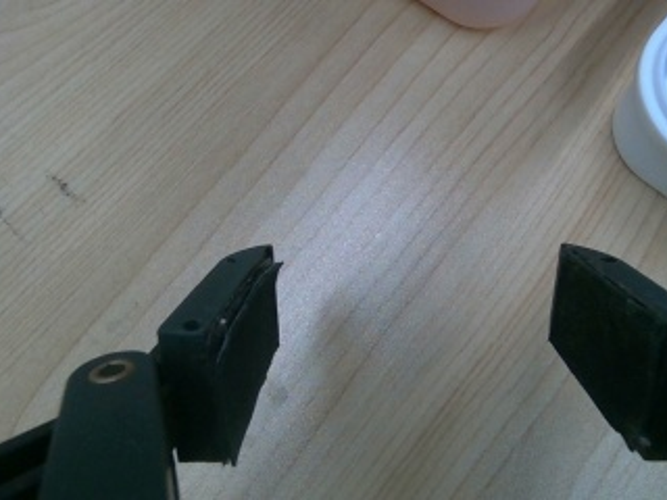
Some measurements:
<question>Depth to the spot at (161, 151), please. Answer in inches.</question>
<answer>Roughly 6.2 in from the viewpoint.</answer>
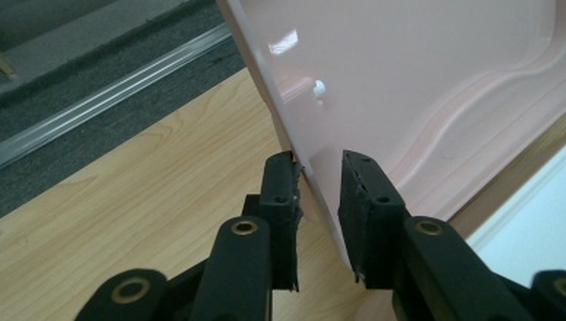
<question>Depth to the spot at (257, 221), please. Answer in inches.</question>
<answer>Roughly 2.9 in from the viewpoint.</answer>
